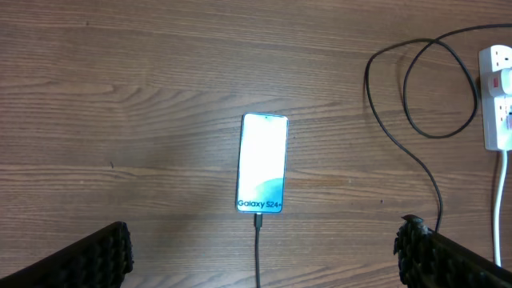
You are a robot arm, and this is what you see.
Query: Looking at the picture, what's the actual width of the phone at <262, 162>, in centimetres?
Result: 7.4 centimetres
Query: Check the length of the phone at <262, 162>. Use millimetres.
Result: 156 millimetres
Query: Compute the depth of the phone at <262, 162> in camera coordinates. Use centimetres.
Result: 41.8 centimetres
